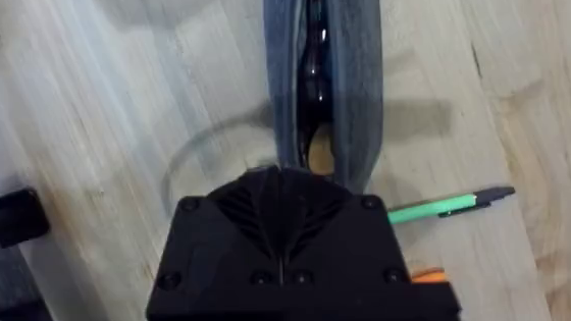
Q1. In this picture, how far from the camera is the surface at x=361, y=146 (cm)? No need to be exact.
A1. 24 cm.

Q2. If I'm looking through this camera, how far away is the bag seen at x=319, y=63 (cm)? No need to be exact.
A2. 28 cm.

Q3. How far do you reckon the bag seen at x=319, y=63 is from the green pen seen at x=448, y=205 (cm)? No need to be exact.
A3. 16 cm.

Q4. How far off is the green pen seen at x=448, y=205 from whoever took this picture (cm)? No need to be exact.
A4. 32 cm.

